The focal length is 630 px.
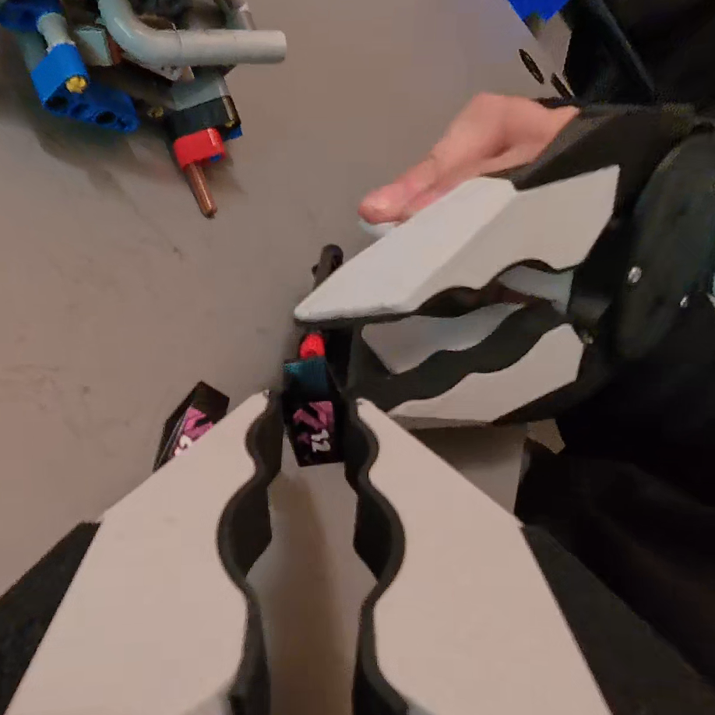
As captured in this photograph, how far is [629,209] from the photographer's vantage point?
0.690 feet

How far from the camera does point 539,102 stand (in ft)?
0.78

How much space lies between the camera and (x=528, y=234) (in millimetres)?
183

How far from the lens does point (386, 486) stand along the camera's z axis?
4.05 inches

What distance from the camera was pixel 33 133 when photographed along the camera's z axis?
17.9 centimetres

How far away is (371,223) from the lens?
8.06 inches
